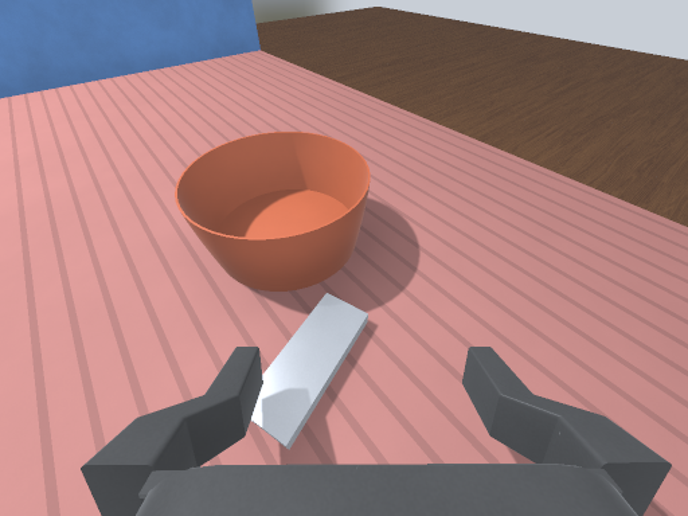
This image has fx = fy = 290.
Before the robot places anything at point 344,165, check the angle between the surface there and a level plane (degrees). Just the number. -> 84
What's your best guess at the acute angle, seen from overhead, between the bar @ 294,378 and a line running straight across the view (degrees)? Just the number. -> 59
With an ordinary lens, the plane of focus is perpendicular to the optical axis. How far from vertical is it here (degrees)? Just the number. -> 48
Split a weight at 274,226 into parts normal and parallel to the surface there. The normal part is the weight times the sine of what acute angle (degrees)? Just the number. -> 90
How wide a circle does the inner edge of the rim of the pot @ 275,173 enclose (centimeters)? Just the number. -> 11.2
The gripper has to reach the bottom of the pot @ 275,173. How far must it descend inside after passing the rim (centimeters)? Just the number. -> 4.6
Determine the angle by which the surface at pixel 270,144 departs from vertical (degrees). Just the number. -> 5
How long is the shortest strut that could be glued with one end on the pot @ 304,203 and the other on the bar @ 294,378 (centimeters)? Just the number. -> 1.3
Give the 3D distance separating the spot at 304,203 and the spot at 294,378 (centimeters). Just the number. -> 13.7
